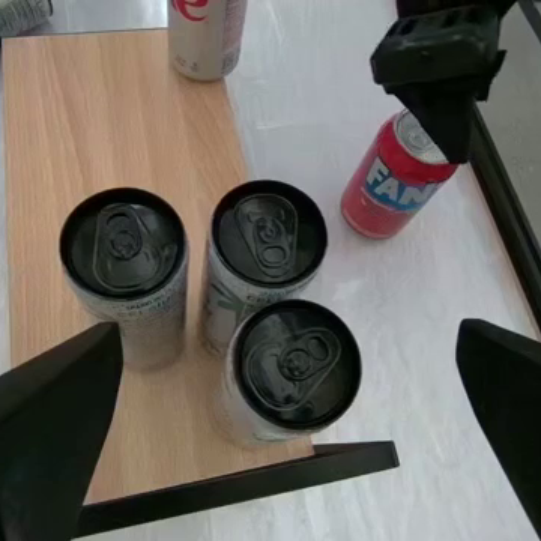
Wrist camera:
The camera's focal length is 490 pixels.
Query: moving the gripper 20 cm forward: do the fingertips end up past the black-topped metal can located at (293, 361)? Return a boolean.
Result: True
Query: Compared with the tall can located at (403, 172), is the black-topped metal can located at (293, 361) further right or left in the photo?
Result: Left.
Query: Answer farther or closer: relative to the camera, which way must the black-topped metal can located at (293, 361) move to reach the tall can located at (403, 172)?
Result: Farther.
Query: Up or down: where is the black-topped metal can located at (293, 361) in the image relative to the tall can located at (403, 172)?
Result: Down.
